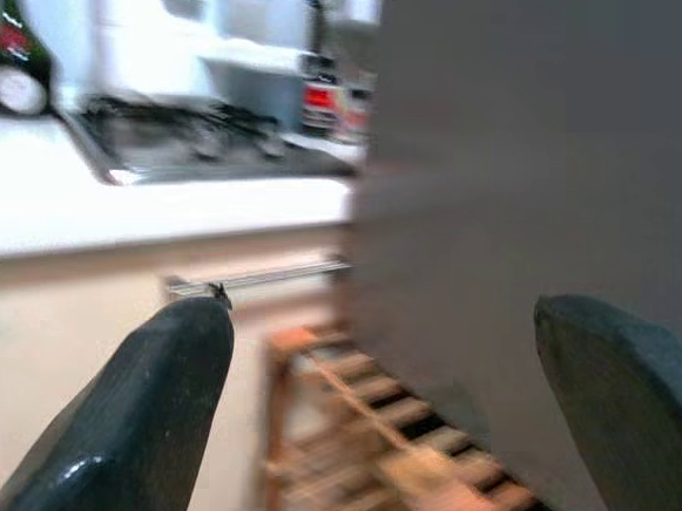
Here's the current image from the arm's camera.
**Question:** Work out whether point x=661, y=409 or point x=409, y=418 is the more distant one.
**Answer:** point x=409, y=418

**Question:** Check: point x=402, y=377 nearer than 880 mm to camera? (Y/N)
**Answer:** Y

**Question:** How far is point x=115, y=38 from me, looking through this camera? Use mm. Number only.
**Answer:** 680

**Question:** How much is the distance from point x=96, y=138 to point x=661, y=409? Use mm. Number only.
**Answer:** 685

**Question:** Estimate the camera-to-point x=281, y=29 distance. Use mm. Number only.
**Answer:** 888

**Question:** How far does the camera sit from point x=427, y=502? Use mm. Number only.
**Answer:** 356

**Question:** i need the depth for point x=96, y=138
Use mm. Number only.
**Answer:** 621

